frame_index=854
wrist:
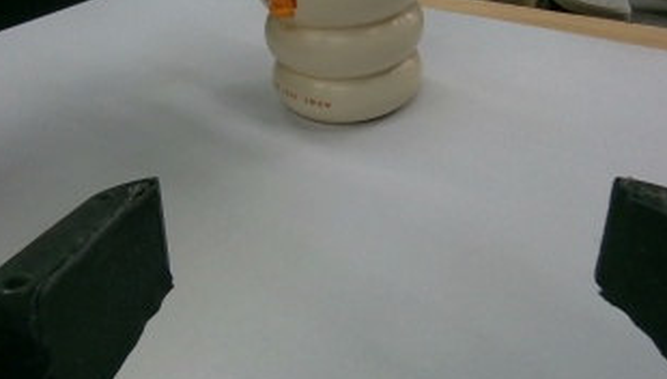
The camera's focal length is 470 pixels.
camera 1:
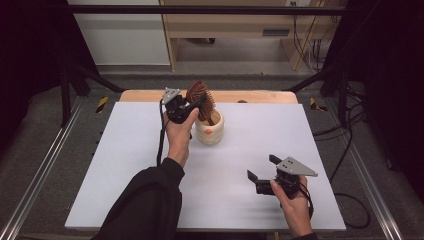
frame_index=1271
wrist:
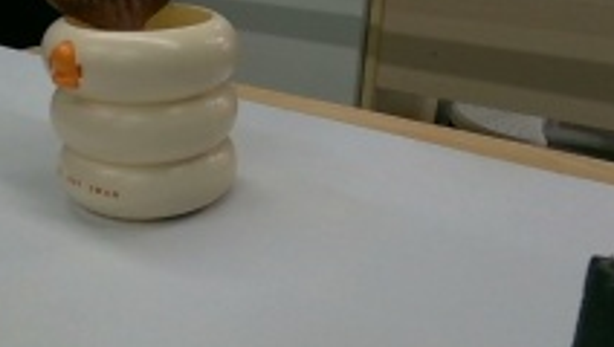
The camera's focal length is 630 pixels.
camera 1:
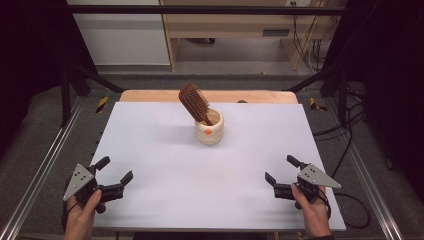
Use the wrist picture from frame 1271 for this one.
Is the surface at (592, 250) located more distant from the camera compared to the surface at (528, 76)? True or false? False
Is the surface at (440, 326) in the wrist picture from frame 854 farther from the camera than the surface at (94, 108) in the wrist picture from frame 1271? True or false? False
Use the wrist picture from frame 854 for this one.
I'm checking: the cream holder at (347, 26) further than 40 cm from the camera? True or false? False
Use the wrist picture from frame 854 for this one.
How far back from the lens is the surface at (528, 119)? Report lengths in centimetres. 29.2
